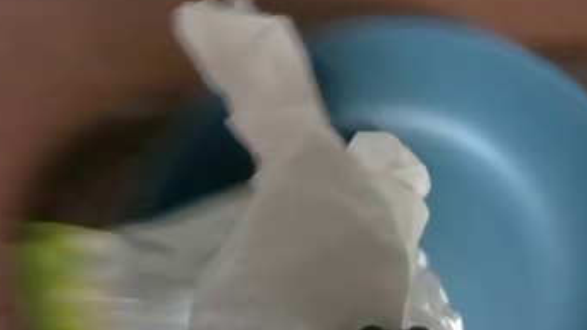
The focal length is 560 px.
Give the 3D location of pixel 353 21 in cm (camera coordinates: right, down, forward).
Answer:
(2.9, -6.7, 26.0)

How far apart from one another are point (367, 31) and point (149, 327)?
123 millimetres

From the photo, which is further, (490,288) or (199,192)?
(490,288)

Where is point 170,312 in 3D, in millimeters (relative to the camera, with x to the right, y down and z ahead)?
(-37, 46, 182)

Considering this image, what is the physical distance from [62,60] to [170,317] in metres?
0.124

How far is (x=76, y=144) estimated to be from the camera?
23.8cm

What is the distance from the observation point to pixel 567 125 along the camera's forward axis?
20.7cm

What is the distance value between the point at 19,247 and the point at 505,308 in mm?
192

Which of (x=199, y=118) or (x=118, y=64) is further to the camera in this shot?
(x=118, y=64)

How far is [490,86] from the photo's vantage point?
0.699ft

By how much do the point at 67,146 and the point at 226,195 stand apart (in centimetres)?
7.1

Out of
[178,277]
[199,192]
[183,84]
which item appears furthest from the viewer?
[183,84]

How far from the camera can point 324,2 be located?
0.857ft

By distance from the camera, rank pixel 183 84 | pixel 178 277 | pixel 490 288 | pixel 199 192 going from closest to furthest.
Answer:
pixel 178 277 < pixel 199 192 < pixel 490 288 < pixel 183 84

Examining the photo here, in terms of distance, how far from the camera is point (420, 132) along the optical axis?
232 millimetres

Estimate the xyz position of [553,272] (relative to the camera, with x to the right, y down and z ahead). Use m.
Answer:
(0.111, 0.046, 0.223)

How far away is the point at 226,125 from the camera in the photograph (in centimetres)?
20.2

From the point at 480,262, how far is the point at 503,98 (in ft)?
0.231

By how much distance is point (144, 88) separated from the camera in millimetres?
245

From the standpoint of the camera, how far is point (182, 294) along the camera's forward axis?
18.2cm

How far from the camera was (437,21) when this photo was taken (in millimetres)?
263

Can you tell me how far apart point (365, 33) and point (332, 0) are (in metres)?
0.067

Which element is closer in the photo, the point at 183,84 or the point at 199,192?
the point at 199,192
